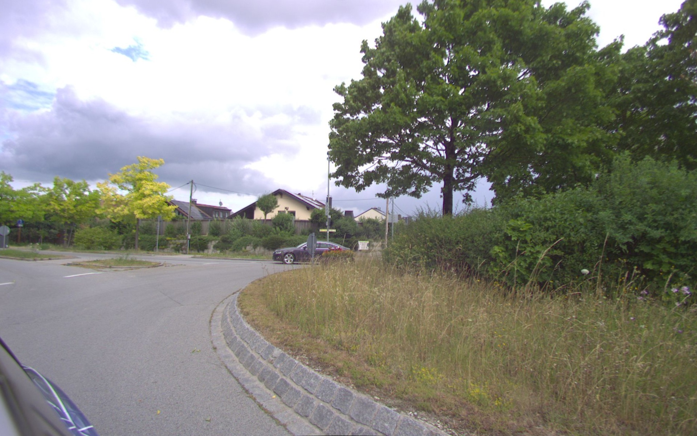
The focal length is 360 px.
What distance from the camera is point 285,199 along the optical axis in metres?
51.5

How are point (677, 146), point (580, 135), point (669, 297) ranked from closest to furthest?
point (669, 297)
point (580, 135)
point (677, 146)

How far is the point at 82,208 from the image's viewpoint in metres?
32.1

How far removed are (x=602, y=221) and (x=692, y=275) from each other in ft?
3.89

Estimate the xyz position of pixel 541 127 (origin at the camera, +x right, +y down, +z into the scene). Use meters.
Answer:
(4.06, -1.77, 7.42)

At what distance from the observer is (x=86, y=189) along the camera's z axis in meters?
32.4

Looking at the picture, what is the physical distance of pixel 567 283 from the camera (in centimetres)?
576

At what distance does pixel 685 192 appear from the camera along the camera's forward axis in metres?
4.83

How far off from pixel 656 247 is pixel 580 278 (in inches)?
39.9

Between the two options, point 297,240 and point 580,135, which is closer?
point 580,135

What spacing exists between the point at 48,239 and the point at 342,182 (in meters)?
43.1

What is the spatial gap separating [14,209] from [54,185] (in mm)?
8298

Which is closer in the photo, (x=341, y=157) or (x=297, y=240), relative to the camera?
(x=341, y=157)

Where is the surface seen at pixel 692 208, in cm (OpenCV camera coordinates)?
(465, -11, 482)

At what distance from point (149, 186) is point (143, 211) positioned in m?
2.43

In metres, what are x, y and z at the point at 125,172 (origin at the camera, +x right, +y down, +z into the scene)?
(-16.72, -3.32, 27.80)

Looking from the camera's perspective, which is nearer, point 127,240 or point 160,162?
point 160,162

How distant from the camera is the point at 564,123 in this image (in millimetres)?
8169

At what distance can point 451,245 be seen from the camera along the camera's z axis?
7.33 m

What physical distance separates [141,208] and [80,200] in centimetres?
1053

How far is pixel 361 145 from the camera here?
10326 millimetres

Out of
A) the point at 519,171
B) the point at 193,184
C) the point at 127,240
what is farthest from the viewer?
the point at 127,240

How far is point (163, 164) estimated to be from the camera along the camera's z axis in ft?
94.5
